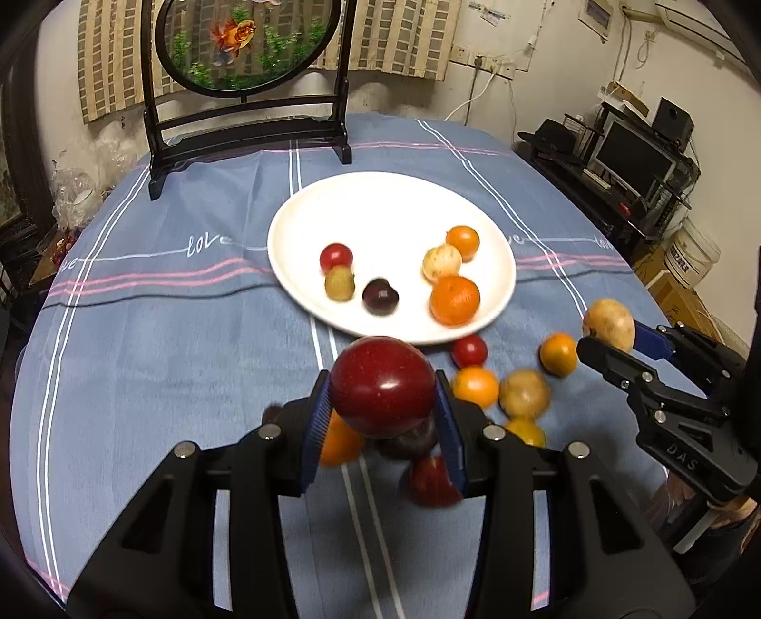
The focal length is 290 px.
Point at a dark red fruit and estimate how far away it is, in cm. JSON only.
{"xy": [381, 379], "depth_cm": 9.5}
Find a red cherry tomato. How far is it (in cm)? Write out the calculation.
Pixel: (336, 254)
Edge pixels: (319, 261), (351, 252)
Apparent span = sqrt((351 - 319)^2 + (261 - 252)^2) = 33 px
True span ≈ 3.0 cm
Depth = focal length * true span / apparent span = 290 * 3.0 / 33 = 26.4 cm
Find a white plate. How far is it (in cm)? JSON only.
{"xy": [389, 220], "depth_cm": 34.5}
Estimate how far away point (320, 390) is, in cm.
9.9
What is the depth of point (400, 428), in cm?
9.8
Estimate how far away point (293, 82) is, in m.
0.822
